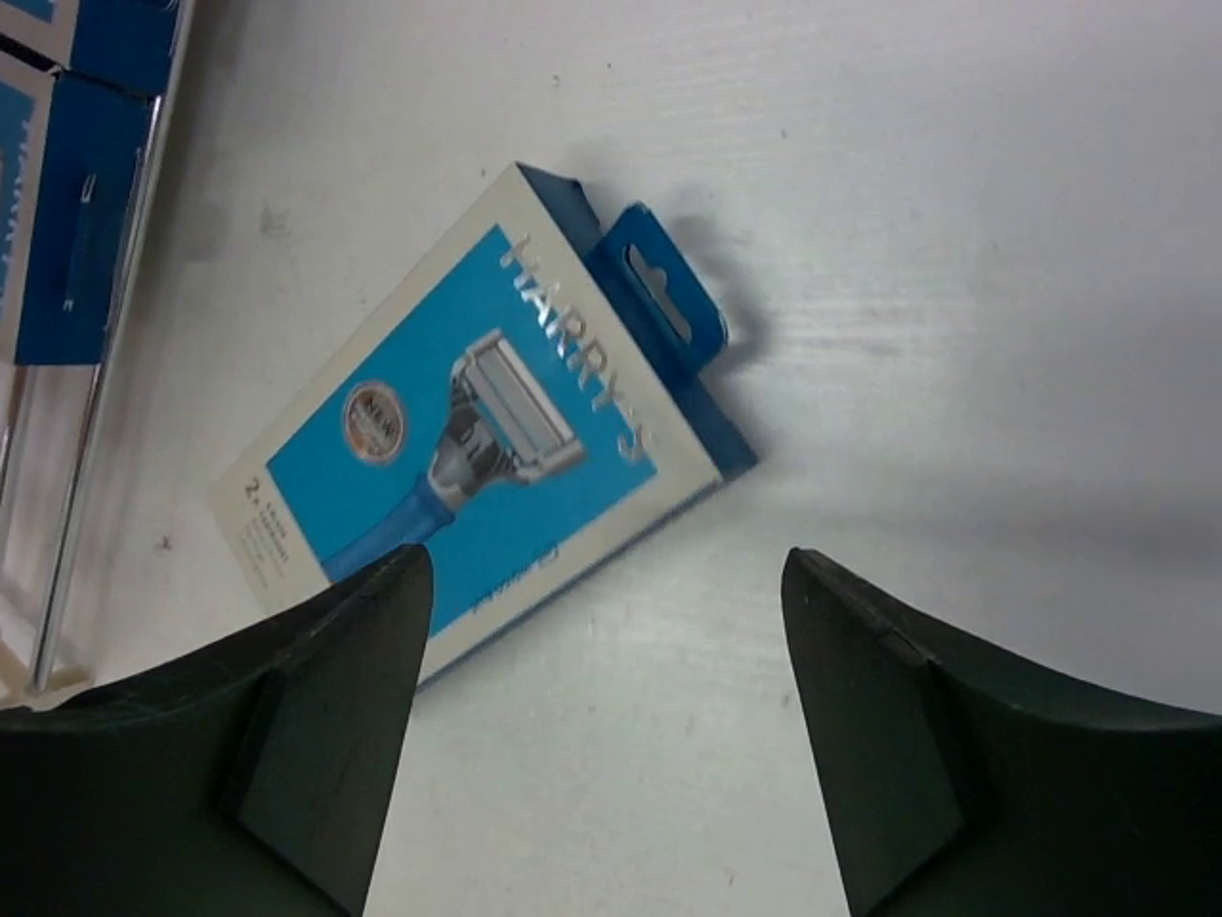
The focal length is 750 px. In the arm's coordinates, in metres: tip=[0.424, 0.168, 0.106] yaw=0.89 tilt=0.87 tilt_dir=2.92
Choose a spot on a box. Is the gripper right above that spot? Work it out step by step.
Box: pixel (516, 419)
Going straight down, the gripper lands at: (712, 499)
Gap right in the picture ≈ -0.060 m
Gap up in the picture ≈ 0.021 m
Picture right, in the arm's axes = (cos(yaw), sin(yaw)) = (cos(0.89), sin(0.89)) = (0.629, 0.777)
Picture up, in the arm's axes = (-sin(yaw), cos(yaw)) = (-0.777, 0.629)
Move = gap right · picture right + gap up · picture up = -0.060 · (0.629, 0.777) + 0.021 · (-0.777, 0.629) = (-0.054, -0.033) m
Goal = tip + move = (0.424, 0.168) + (-0.054, -0.033) = (0.370, 0.135) m
Distance to move = √((-0.054)² + (-0.033)²) = 0.063 m
Lined up (within 0.02 m)? 0.063 ≥ 0.02, so no
